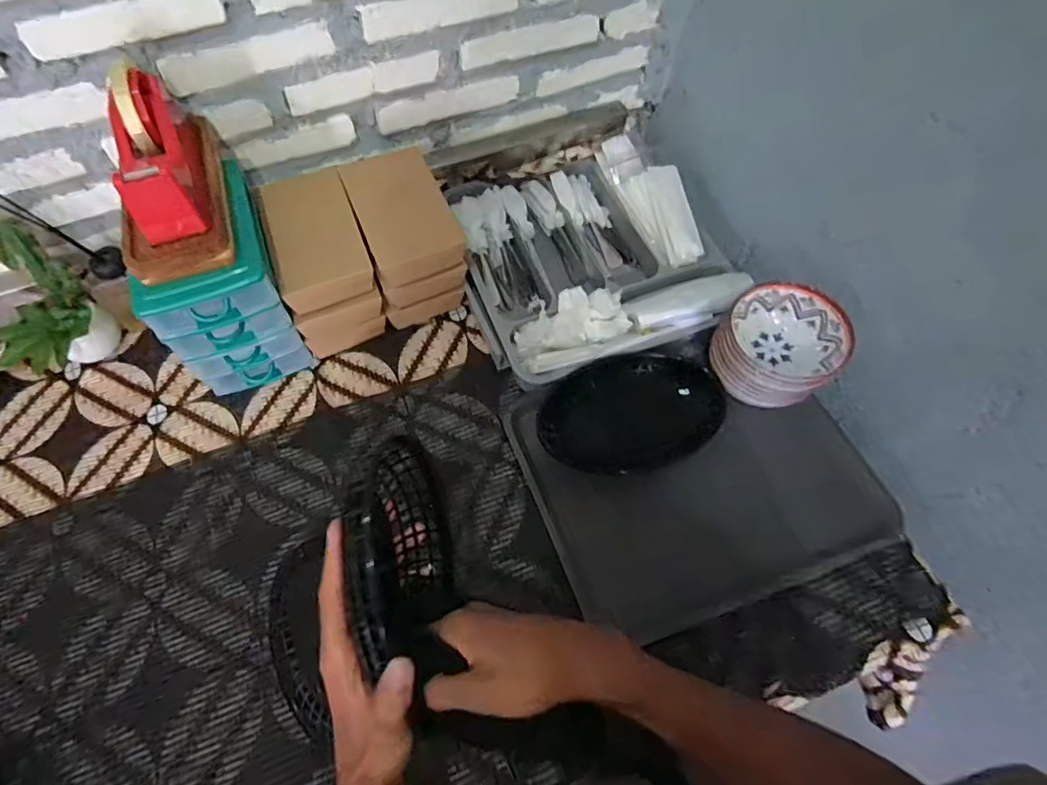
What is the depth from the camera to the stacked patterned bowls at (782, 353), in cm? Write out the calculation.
Opposite edges: (709, 345), (855, 345)
Physical size across the view ≈ 16.8 cm
Apparent size = 855 - 709 = 146 px
Focal length ≈ 550 px
Depth = focal length * physical size / apparent size = 550 * 16.8 / 146 = 63.3 cm
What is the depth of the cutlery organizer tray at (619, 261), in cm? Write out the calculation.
Opposite edges: (494, 360), (749, 276)
Physical size across the view ≈ 36.8 cm
Apparent size = sqrt((749 - 494)^2 + (360 - 276)^2) = 268 px
Depth = focal length * physical size / apparent size = 550 * 36.8 / 268 = 75.5 cm
